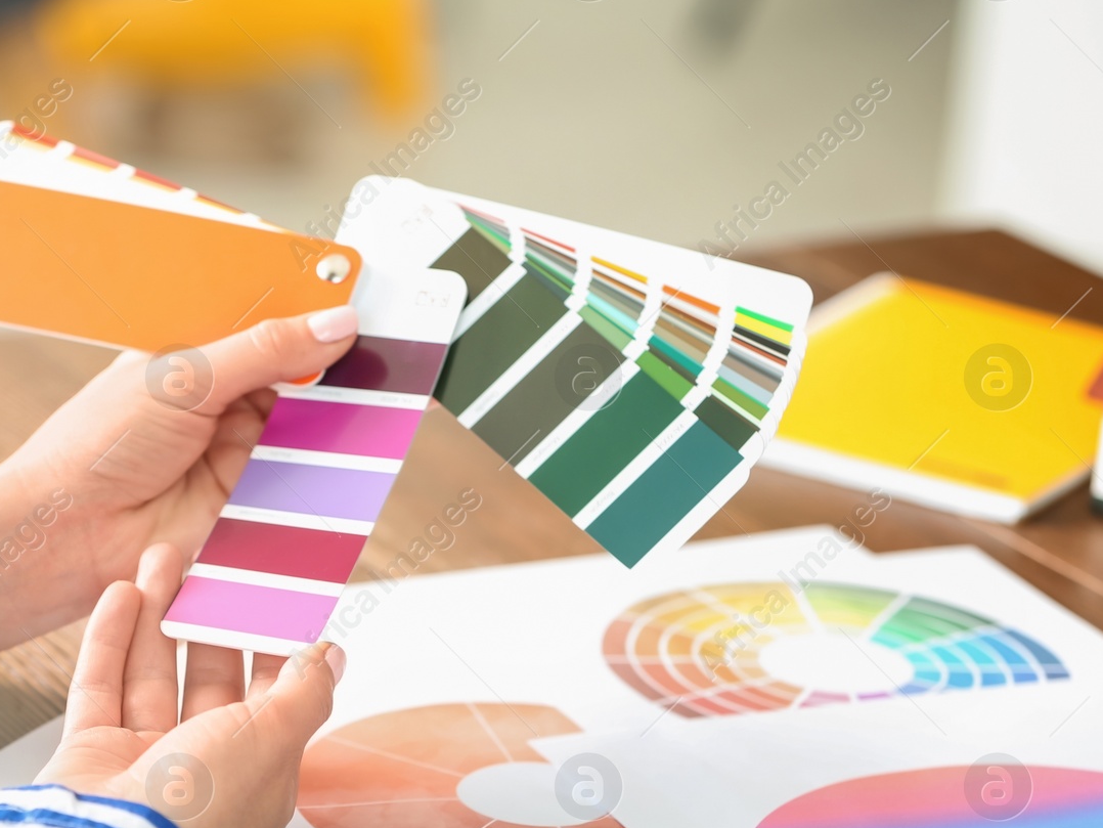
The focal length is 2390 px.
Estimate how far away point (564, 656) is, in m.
0.782
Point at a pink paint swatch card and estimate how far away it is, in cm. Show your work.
Position in the image: (319, 473)
Endpoints: (221, 644), (441, 270)
Apparent size = sqrt((441 - 221)^2 + (644 - 270)^2) = 434 px
True size ≈ 13.0 cm
Depth = focal length * true size / apparent size = 2390 * 13.0 / 434 = 71.6 cm
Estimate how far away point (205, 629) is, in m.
0.693
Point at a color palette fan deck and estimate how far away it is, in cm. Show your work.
Position in the image: (600, 358)
Endpoints: (354, 191), (753, 460)
Apparent size = sqrt((753 - 354)^2 + (460 - 191)^2) = 481 px
True size ≈ 14.6 cm
Depth = focal length * true size / apparent size = 2390 * 14.6 / 481 = 72.5 cm
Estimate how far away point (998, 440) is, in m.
0.923
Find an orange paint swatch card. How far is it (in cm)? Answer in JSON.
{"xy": [108, 266], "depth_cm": 73.8}
